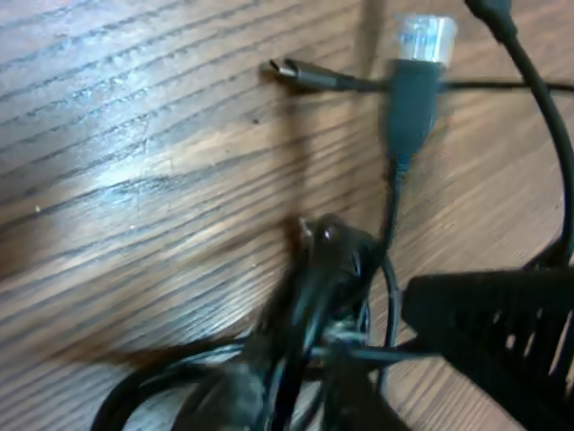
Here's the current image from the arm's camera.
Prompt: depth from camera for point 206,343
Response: Close to 14.6 centimeters.

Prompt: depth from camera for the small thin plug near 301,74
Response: Close to 15.3 centimeters.

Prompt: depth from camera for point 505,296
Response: Close to 10.5 centimeters.

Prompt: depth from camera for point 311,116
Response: Close to 16.0 centimeters.

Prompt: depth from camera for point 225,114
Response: Close to 14.0 centimeters.

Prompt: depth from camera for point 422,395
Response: Close to 22.3 centimeters.

